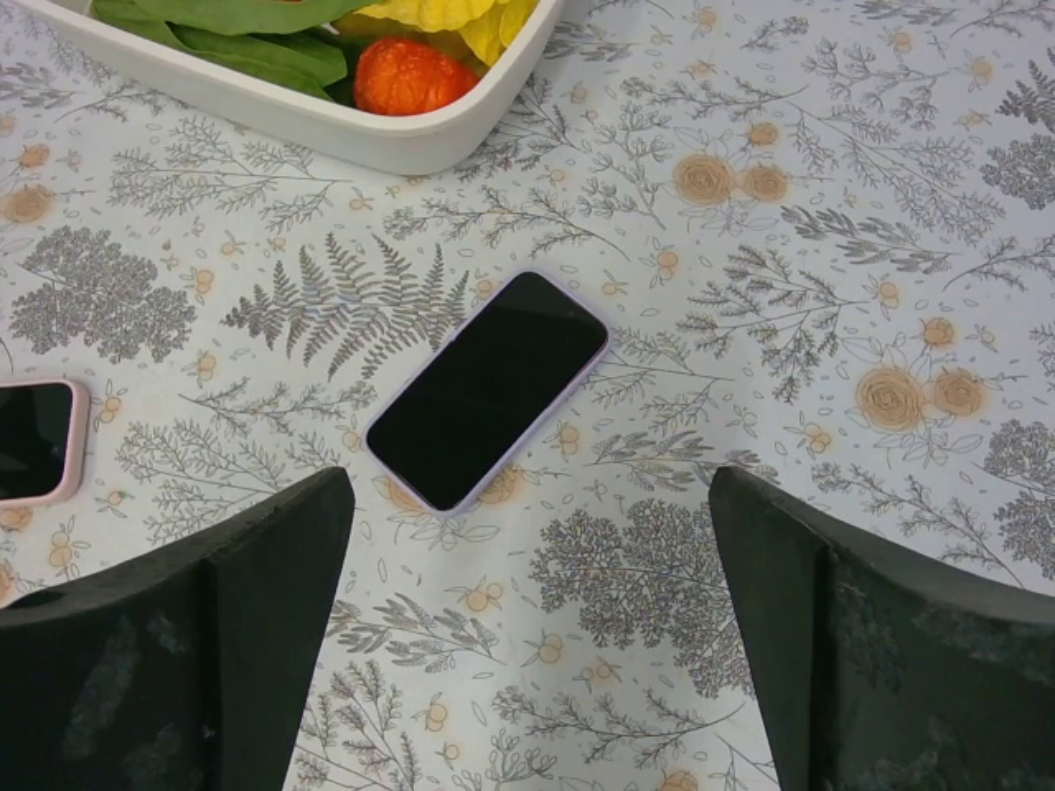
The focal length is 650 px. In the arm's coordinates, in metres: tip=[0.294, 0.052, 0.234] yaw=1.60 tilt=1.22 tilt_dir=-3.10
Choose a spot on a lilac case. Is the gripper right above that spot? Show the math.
Lilac case: pixel (562, 396)
Spot straight below the gripper: (542, 573)
Offset right in the image ≈ 0.013 m
Offset up in the image ≈ 0.099 m
Image right, in the arm's axes = (cos(yaw), sin(yaw)) = (cos(1.60), sin(1.60)) = (-0.029, 1.000)
Image up, in the arm's axes = (-sin(yaw), cos(yaw)) = (-1.000, -0.029)
Move = offset right * image right + offset up * image up = 0.013 * (-0.029, 1.000) + 0.099 * (-1.000, -0.029) = (-0.099, 0.010) m
New position = tip + move = (0.294, 0.052) + (-0.099, 0.010) = (0.195, 0.062) m
Distance to move = sqrt((-0.099)^2 + 0.010^2) = 0.100 m
Lined up (within 0.02 m)? 0.100 >= 0.02, so no
